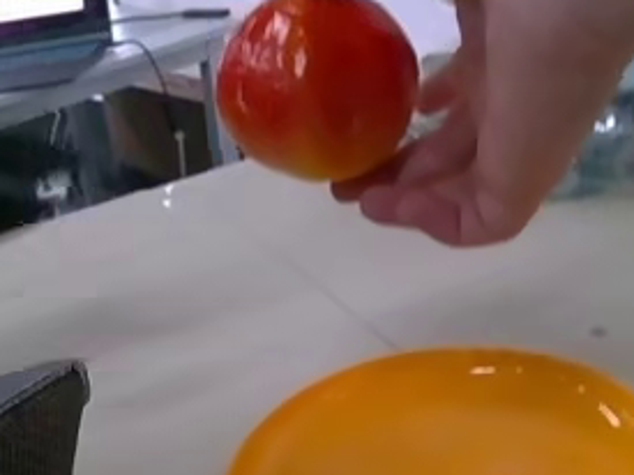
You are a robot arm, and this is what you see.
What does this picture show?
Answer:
A hand holds a shiny red and yellow apple-like fruit above a white surface, with a rounded orange dish in front and part of a laptop in the background.
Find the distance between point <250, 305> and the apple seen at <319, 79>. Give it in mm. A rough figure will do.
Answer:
346 mm.
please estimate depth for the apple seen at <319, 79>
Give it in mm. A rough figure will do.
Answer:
268 mm.
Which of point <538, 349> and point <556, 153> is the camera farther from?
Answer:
Point <538, 349>.
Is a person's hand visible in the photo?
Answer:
Yes, it is.
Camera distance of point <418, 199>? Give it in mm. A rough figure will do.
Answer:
278 mm.
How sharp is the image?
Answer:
The image is rather soft and blurry.
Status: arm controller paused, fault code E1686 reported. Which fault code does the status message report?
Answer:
E1686
